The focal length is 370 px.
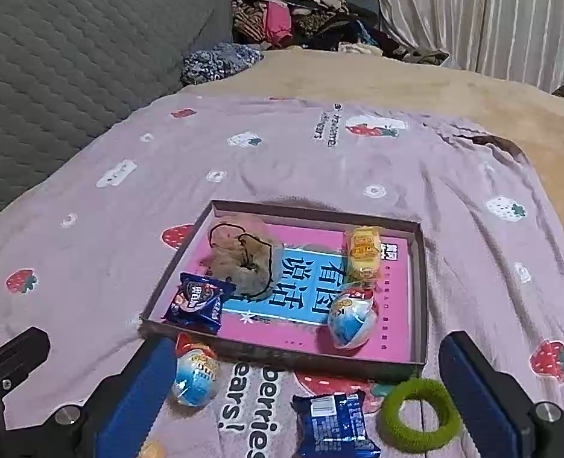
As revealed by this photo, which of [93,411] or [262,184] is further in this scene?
[262,184]

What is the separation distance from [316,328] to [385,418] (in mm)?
134

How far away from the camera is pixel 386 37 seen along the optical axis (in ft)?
6.459

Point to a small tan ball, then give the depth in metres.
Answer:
(149, 457), 0.261 metres

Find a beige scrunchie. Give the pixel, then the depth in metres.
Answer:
(242,257), 0.454 metres

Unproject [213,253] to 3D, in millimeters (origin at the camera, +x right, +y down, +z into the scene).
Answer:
(-85, 30, 452)

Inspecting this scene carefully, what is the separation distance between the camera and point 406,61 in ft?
6.531

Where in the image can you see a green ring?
(421,415)

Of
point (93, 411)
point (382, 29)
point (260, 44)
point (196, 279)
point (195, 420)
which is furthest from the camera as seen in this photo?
point (382, 29)

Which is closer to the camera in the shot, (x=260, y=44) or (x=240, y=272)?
(x=240, y=272)

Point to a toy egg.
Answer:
(351, 311)

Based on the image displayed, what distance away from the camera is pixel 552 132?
86.2cm

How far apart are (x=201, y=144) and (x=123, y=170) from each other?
16.8 centimetres

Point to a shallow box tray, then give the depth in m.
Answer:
[420, 290], 0.414 m

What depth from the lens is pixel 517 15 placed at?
1.890 metres

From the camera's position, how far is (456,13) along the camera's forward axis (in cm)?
203.3

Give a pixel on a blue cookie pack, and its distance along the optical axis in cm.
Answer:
(196, 299), 40.4 cm

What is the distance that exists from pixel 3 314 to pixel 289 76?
1.135m

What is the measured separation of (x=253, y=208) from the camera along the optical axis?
1.785ft

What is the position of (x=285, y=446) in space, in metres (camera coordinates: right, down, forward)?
(0.000, 0.192, 0.287)

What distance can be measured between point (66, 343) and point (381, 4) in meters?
2.572

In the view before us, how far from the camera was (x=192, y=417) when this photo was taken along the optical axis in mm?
315

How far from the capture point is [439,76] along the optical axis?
1.267 metres
